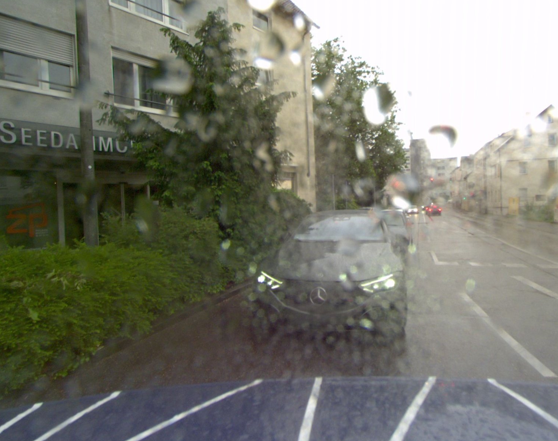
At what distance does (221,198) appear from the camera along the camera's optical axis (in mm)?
6621

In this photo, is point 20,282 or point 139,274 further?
point 139,274

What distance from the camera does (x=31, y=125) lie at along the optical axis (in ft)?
26.9

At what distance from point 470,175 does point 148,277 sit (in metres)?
66.6

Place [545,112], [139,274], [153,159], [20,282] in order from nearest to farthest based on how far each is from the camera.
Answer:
[20,282] → [139,274] → [153,159] → [545,112]

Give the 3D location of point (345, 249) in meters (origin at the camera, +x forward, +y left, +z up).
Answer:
(4.98, -1.03, -0.43)

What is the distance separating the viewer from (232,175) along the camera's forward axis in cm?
708

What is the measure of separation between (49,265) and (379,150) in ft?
89.8

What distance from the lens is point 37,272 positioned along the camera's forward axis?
393cm

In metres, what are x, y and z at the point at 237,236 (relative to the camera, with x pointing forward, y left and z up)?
(7.06, 0.79, -0.32)

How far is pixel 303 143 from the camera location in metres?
17.8

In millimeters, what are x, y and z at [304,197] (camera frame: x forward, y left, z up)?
(17847, -1485, 1237)

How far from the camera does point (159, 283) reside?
497 cm

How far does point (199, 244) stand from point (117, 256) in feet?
3.96

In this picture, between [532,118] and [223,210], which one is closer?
[223,210]

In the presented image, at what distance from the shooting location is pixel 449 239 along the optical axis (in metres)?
15.3

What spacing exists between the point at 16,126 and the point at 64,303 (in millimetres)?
6310

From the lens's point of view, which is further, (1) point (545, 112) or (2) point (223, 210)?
(1) point (545, 112)

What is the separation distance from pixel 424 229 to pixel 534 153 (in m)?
21.6

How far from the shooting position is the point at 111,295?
4103mm

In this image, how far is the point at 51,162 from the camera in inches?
336

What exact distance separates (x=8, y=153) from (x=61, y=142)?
975 millimetres

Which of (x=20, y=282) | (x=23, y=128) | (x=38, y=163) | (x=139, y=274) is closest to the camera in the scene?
(x=20, y=282)
